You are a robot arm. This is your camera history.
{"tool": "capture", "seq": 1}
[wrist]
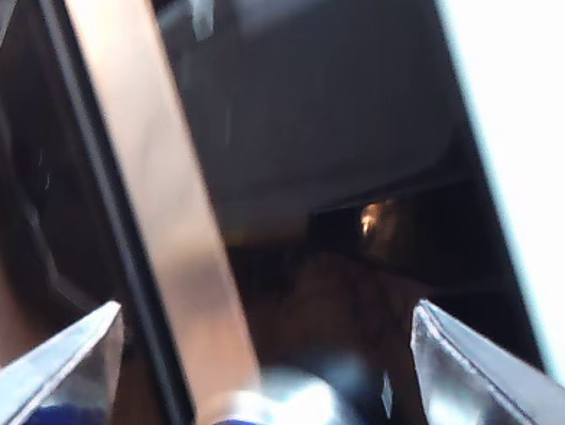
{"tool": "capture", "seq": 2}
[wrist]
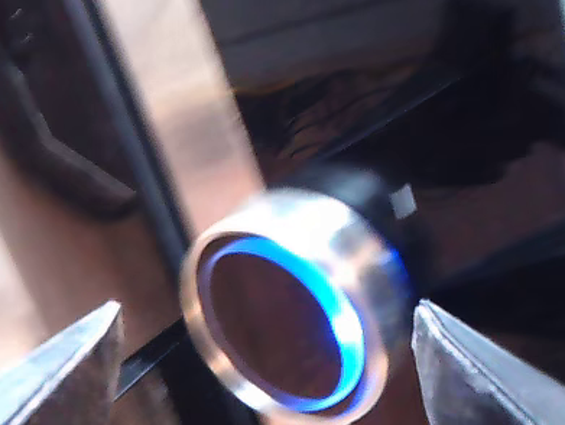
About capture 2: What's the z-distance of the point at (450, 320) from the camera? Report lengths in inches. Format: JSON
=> {"value_in": 4.8}
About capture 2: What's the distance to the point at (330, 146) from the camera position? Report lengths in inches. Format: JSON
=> {"value_in": 5.7}
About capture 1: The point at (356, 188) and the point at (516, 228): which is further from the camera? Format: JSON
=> {"value": "point at (356, 188)"}
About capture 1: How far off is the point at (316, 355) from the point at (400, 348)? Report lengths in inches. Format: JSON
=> {"value_in": 0.9}
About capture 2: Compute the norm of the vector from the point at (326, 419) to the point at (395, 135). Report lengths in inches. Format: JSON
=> {"value_in": 2.7}
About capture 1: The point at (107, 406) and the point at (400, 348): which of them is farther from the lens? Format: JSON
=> {"value": "point at (400, 348)"}
